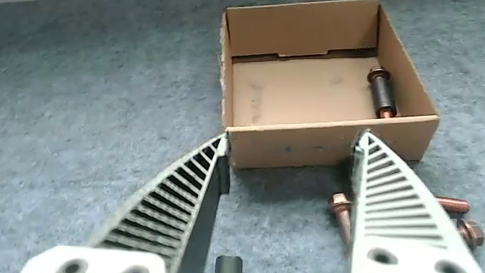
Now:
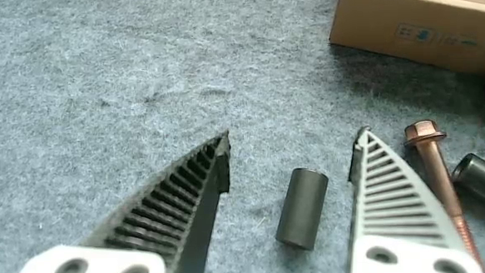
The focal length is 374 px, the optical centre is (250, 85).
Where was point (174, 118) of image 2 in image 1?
hidden
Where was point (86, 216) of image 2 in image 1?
out of view
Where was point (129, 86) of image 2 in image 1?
[77, 229]
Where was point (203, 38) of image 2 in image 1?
[132, 177]
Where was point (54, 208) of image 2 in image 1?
out of view
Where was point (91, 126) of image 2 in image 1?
hidden
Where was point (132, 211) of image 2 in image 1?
on the gripper
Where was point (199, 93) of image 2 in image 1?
hidden
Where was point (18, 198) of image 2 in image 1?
out of view
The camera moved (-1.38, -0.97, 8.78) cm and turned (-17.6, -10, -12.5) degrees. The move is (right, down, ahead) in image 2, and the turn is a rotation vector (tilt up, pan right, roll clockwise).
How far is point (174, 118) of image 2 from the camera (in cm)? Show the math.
In image 1: hidden, so can't triangulate
Estimated depth ≈ 21.1 cm
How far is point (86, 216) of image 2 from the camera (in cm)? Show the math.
In image 1: out of view, so can't triangulate
Estimated depth ≈ 18.9 cm
